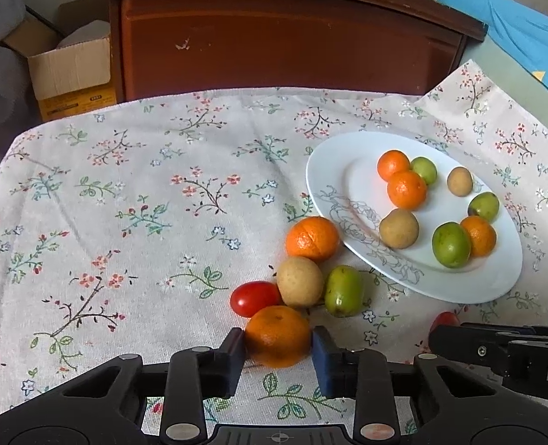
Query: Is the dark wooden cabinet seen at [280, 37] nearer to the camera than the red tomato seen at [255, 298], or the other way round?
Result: red tomato
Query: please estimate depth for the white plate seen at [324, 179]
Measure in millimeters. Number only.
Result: 261
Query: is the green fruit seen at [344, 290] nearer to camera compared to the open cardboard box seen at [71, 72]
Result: yes
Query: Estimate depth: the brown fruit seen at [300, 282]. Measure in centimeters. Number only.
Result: 17.9
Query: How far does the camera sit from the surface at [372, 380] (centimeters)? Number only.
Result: 7.8
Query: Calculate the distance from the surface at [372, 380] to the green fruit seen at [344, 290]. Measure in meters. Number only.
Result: 0.104
